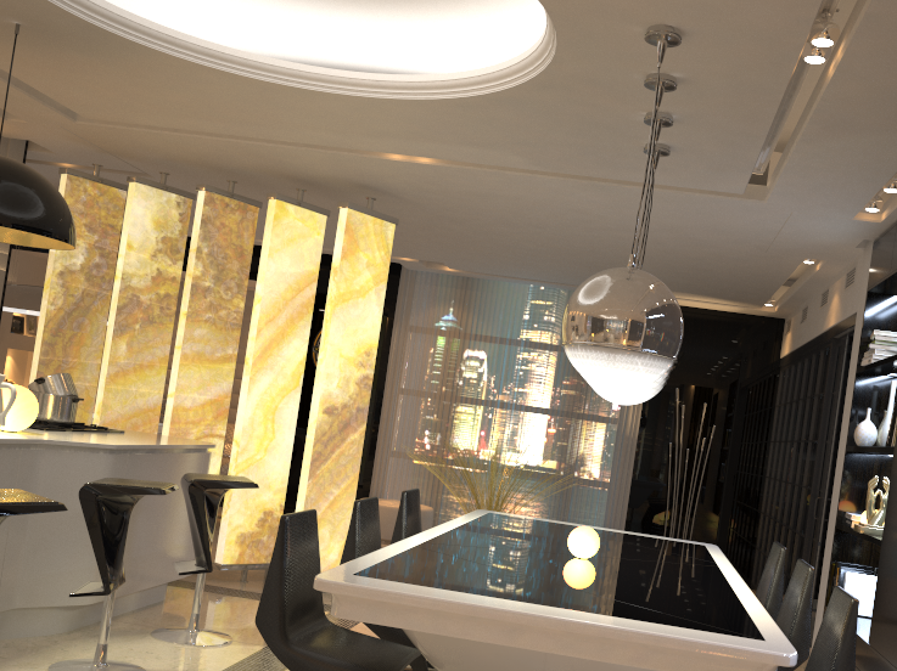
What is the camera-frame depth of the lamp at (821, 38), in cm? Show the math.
Edge pixels: (833, 12), (806, 63)
Actual size across the line of sight ≈ 20.2 cm
Size in the image = sqrt((833 - 806)^2 + (63 - 12)^2) = 58 px
Focal length ≈ 1080 px
Distance = focal length * actual size / size in the image = 1080 * 20.2 / 58 = 376.1 cm
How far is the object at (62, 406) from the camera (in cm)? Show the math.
Edge pixels: (37, 397), (82, 400)
Actual size across the line of sight ≈ 23.6 cm
Size in the image = sqrt((82 - 37)^2 + (400 - 397)^2) = 45 px
Distance = focal length * actual size / size in the image = 1080 * 23.6 / 45 = 566.4 cm
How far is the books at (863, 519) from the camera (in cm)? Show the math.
Edge pixels: (845, 517), (884, 526)
Actual size across the line of sight ≈ 22.7 cm
Size in the image = sqrt((884 - 845)^2 + (526 - 517)^2) = 40 px
Distance = focal length * actual size / size in the image = 1080 * 22.7 / 40 = 612.9 cm
